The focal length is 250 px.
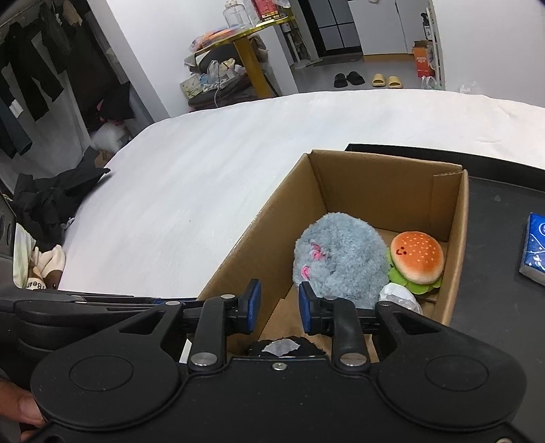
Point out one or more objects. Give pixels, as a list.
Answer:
- cardboard box [456,245]
- black plush [280,348]

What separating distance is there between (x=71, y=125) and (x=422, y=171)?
2632 mm

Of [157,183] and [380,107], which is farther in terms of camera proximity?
[157,183]

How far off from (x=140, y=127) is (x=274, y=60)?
120.7 cm

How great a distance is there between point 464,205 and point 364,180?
9.5cm

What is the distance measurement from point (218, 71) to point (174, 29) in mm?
503

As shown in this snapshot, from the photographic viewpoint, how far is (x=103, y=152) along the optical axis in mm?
1875

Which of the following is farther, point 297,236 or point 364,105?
point 364,105

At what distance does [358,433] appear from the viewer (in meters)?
0.033

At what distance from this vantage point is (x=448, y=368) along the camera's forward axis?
0.147 feet

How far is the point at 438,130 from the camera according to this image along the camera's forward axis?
14.12 inches

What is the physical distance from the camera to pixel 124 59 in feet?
3.723

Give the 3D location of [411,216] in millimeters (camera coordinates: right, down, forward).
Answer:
(122, -8, 213)

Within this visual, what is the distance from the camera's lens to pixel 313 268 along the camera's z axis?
183 millimetres

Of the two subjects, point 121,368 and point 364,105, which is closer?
point 121,368

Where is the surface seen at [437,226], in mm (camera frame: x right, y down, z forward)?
(146, 2, 203)

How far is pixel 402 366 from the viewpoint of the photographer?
0.162 feet

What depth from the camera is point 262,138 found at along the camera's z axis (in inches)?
20.79
